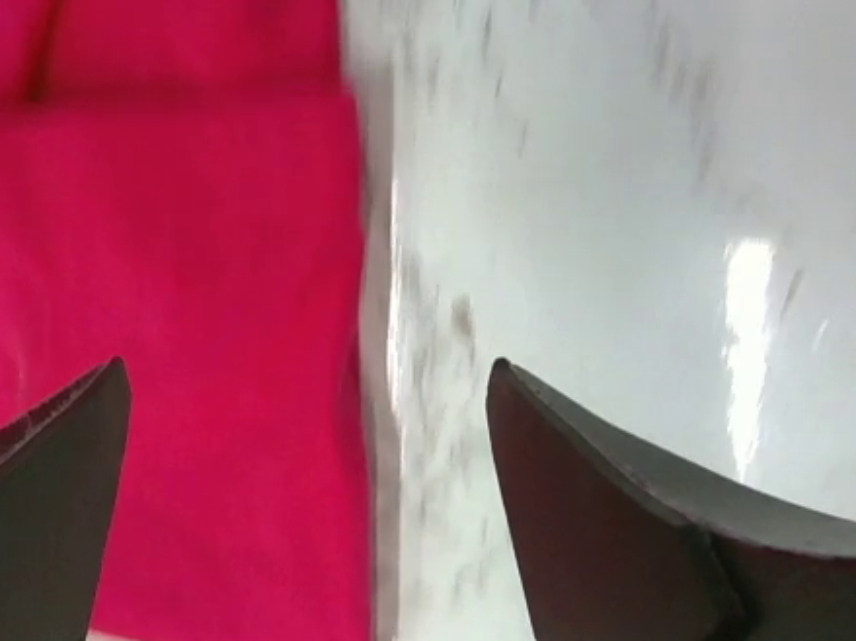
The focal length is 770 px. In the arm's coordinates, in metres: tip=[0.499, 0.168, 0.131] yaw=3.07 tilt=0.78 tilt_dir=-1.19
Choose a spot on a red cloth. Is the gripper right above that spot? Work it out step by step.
Red cloth: pixel (88, 150)
Where the gripper would land: (444, 284)
Error right in the picture ≈ -0.130 m
Error up in the picture ≈ 0.044 m
Picture right, in the arm's axes = (cos(yaw), sin(yaw)) = (cos(3.07), sin(3.07)) = (-0.997, 0.072)
Picture up, in the arm's axes = (-sin(yaw), cos(yaw)) = (-0.072, -0.997)
Move = error right * picture right + error up * picture up = -0.130 * (-0.997, 0.072) + 0.044 * (-0.072, -0.997) = (0.126, -0.053) m
New position = tip + move = (0.499, 0.168) + (0.126, -0.053) = (0.625, 0.115) m
Length of the move = sqrt(0.126^2 + (-0.053)^2) = 0.137 m
Lined up (within 0.02 m)? 0.137 >= 0.02, so no
